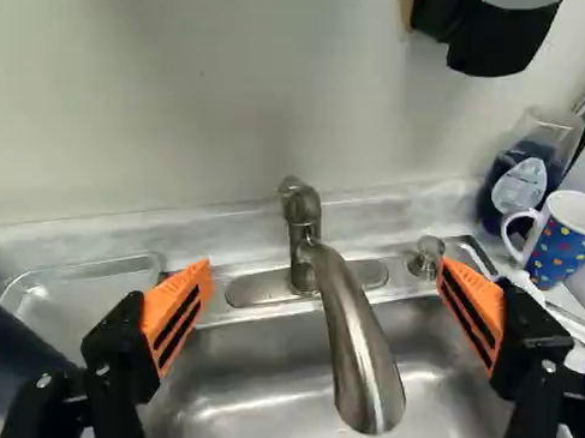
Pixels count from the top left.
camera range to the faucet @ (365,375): 8 in.
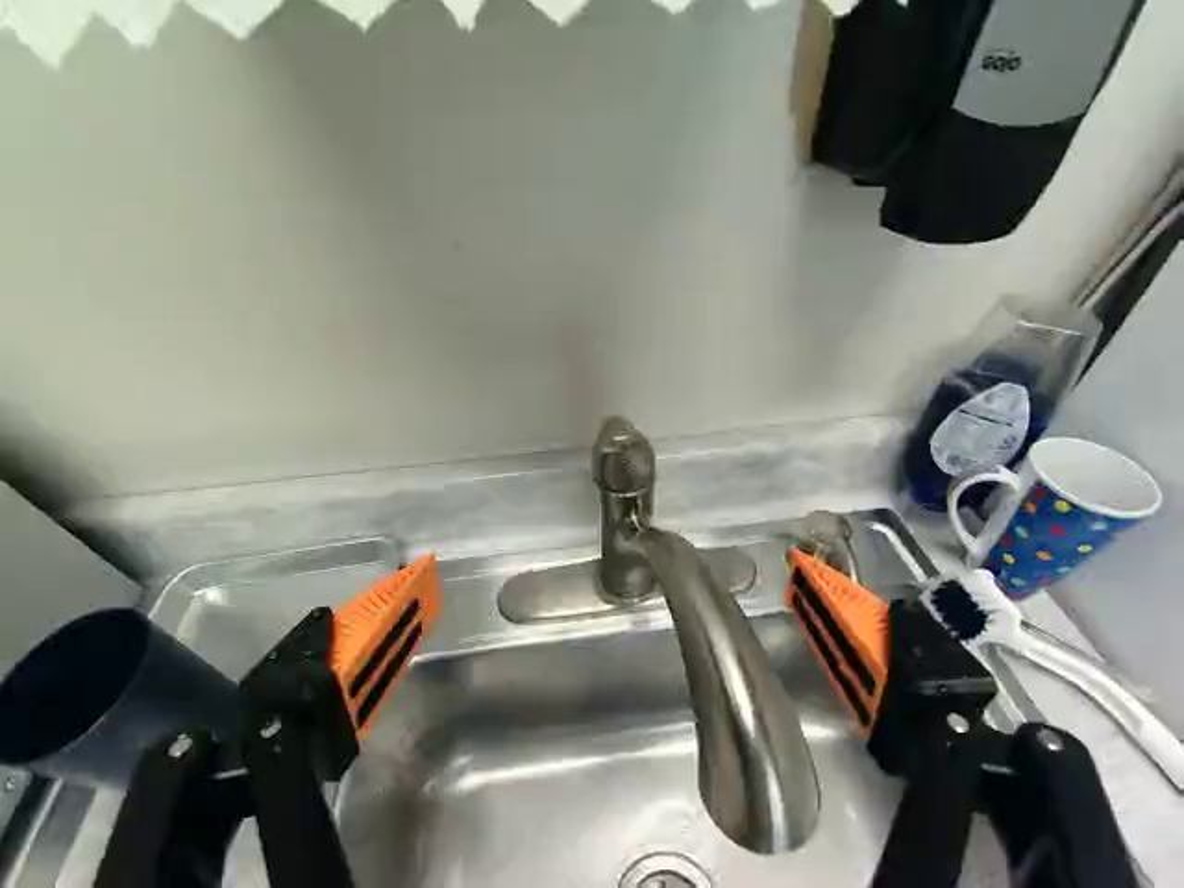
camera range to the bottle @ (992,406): 15 in.
